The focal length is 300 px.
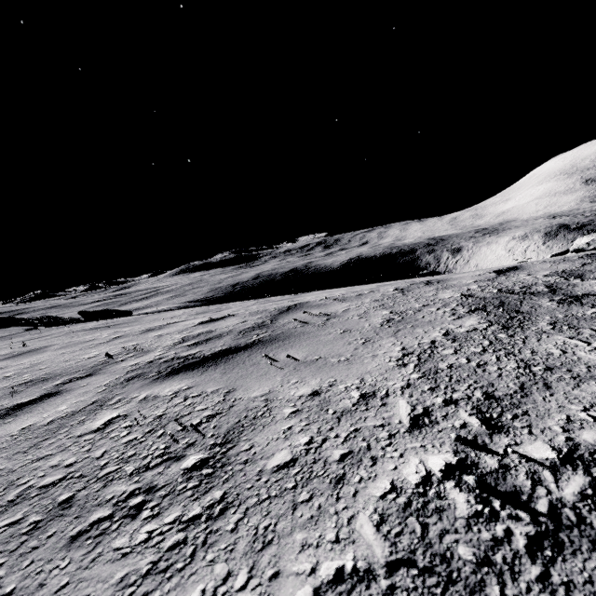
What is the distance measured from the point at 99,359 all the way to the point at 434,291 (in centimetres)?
381

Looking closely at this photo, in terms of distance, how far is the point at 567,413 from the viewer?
3.42 ft

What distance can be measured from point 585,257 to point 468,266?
76389 millimetres

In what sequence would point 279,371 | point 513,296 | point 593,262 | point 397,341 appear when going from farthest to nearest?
1. point 593,262
2. point 513,296
3. point 397,341
4. point 279,371

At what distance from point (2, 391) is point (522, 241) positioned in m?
82.1

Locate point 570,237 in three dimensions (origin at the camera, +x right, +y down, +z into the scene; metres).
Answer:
(52.87, -11.84, 57.84)

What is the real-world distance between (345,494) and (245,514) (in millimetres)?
300

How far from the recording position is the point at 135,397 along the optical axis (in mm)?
1950

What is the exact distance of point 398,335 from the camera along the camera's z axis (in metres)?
2.19

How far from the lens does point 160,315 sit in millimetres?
7773

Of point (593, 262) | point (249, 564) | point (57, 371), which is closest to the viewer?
point (249, 564)

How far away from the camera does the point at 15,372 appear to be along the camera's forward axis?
10.8ft

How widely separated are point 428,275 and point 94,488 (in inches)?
358

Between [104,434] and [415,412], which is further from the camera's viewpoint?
[104,434]

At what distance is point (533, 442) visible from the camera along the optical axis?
3.09 feet

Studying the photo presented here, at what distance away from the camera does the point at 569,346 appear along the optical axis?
5.01ft

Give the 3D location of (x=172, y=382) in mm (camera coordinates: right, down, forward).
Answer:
(-882, 593, 2098)

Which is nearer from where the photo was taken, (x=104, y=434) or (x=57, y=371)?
(x=104, y=434)

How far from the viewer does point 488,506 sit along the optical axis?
0.76m

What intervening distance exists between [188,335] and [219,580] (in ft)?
10.2

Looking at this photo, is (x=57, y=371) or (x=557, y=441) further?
(x=57, y=371)

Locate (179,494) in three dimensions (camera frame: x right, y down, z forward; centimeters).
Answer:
(-40, 66, 100)

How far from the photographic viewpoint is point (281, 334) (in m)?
2.83
